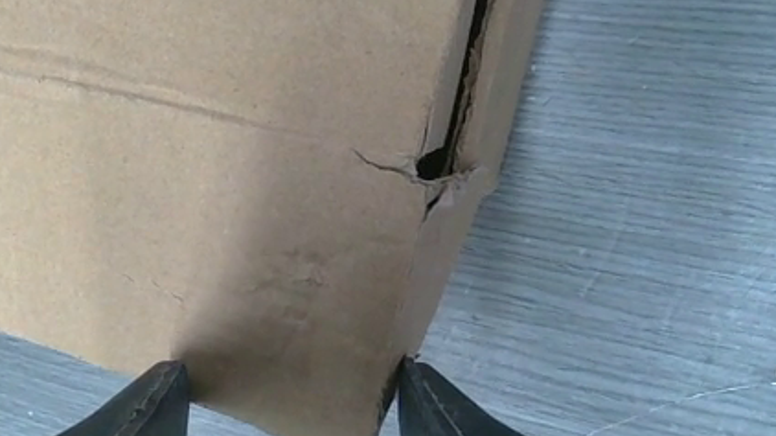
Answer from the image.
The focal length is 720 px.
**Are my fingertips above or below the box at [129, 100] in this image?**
Below.

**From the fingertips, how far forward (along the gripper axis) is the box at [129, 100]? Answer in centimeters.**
3.3 centimeters.

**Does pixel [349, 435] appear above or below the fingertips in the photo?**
Below.

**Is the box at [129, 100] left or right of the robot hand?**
Left.

